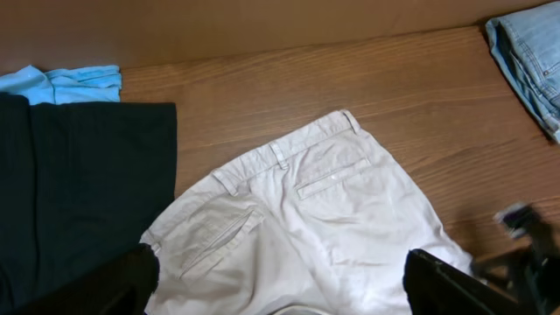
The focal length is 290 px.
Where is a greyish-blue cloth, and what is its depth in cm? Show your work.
Pixel: (59, 87)
Opposite edges: (60, 69), (60, 103)
Size in the image = 103 - 69 = 34 px
True size ≈ 5.6 cm
Depth = focal length · true size / size in the image = 290 · 5.6 / 34 = 47.8 cm
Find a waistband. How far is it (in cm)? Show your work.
Pixel: (271, 154)
Opposite edges: (221, 183), (352, 116)
Size in the image = √((352 - 221)² + (183 - 116)²) = 147 px
True size ≈ 26.3 cm
Depth = focal length · true size / size in the image = 290 · 26.3 / 147 = 51.9 cm
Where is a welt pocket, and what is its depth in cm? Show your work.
Pixel: (343, 173)
Opposite edges: (297, 194), (368, 161)
Size in the image = √((368 - 297)² + (194 - 161)²) = 78 px
True size ≈ 14.1 cm
Depth = focal length · true size / size in the image = 290 · 14.1 / 78 = 52.4 cm
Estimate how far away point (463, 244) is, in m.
0.49
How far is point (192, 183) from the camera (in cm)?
46.3
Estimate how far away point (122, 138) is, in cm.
45.4
